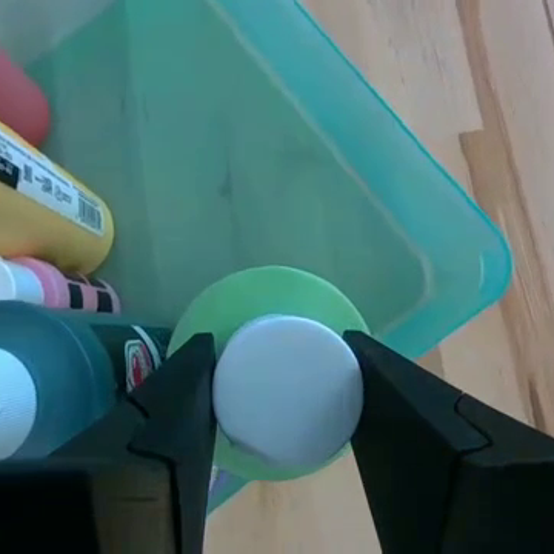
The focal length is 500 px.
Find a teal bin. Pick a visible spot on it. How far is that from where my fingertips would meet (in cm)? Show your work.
Where the fingertips would meet: pixel (290, 356), depth ≈ 10.9 cm
Teal bin: pixel (256, 166), depth ≈ 25.9 cm
Ahead = object depth - fingertip depth = 25.9 - 10.9 = 15.0 cm
Right of the fingertips ≈ -0.3 cm
Down from the fingertips ≈ -7.2 cm
Distance = √(ahead² + right² + down²) = √(15.0² + (-0.3)² + (-7.2)²) = 16.6 cm
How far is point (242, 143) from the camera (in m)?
0.260
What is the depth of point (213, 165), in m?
0.260
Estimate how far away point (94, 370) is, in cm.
12.3
